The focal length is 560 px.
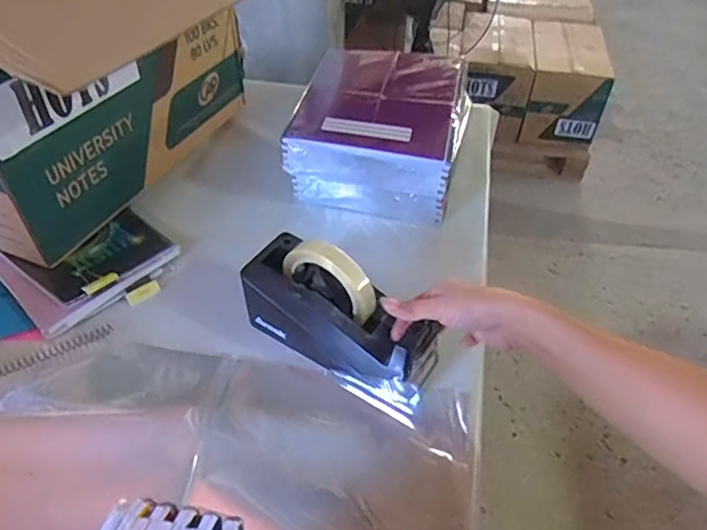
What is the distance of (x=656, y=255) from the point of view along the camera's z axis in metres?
1.798

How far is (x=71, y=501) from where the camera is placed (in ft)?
1.639

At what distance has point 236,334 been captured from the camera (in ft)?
2.046

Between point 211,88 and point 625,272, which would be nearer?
point 211,88

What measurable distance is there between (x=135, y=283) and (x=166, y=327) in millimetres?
73

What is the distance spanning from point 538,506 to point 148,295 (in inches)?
41.85

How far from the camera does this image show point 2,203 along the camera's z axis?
59.4 cm

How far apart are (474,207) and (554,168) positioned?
4.663 ft

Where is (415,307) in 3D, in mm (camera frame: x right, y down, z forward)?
(57, 38, 514)

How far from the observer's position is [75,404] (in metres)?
0.560

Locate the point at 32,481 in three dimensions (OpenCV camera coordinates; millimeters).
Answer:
(-290, 196, 511)

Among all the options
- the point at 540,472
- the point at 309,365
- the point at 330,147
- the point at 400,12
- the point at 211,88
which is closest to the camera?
the point at 309,365

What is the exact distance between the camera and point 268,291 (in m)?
0.563

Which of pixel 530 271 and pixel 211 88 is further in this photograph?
pixel 530 271

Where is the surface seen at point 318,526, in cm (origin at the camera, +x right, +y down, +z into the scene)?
(-3.1, 23.4, 50.3)

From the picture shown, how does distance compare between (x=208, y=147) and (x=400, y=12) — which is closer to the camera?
(x=208, y=147)

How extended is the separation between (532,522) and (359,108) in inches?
41.29

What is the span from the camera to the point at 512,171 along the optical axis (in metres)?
2.083

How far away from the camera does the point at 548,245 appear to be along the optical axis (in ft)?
5.790

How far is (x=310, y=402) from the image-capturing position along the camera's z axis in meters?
0.555

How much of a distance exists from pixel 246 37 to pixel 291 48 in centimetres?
12.1

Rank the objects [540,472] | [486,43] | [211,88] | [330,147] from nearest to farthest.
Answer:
[330,147] < [211,88] < [540,472] < [486,43]

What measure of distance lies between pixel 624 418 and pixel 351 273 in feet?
0.831
